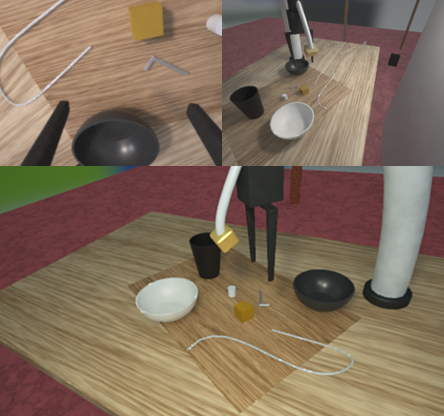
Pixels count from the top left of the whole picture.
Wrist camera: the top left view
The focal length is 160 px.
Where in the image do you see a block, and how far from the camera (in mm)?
(146,20), 153 mm

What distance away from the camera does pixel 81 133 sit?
0.242m

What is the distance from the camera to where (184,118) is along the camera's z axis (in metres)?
0.257

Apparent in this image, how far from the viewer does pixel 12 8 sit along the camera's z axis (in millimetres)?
175

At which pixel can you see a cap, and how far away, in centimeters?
[220, 24], 16.2 centimeters

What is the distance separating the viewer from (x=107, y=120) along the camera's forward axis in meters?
0.194

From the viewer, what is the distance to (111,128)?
0.264 metres

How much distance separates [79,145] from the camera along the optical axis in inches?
9.62

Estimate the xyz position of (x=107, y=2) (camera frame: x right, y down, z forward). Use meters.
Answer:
(-0.003, -0.085, 0.171)

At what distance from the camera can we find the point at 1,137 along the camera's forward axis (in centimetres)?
28.6

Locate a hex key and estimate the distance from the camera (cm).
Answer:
[164, 64], 20.3 cm

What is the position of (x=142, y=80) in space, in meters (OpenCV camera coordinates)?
(0.043, -0.003, 0.222)

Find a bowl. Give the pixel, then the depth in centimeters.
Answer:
(115, 143), 27.8 centimeters

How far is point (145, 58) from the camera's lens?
204 mm
